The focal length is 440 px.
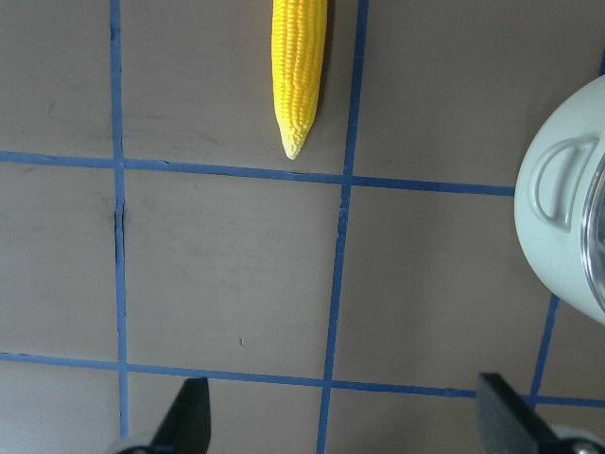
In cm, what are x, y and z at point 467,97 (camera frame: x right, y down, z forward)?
(15.9, -12.7, 43.2)

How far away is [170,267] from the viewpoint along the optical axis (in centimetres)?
47.9

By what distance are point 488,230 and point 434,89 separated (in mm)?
157

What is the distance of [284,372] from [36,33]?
1.435 feet

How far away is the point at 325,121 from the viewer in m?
0.44

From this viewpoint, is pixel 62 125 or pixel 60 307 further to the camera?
pixel 60 307

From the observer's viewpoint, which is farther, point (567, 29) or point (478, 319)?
point (478, 319)

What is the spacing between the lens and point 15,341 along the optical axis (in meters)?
0.51

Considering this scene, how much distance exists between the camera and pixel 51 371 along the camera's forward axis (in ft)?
1.68

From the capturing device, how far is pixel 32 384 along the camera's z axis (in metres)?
0.52

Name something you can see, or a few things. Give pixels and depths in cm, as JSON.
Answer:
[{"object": "corn", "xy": [300, 66], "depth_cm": 38.7}]

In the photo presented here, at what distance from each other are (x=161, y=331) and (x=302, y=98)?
11.91 inches

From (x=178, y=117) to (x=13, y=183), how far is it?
0.631 feet

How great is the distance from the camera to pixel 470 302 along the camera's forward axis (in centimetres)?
48.0

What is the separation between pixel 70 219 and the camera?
0.47 meters

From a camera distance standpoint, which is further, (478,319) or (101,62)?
(478,319)

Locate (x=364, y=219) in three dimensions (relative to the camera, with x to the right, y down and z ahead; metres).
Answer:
(0.061, -0.007, 0.462)

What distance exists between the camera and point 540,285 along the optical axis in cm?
47.3
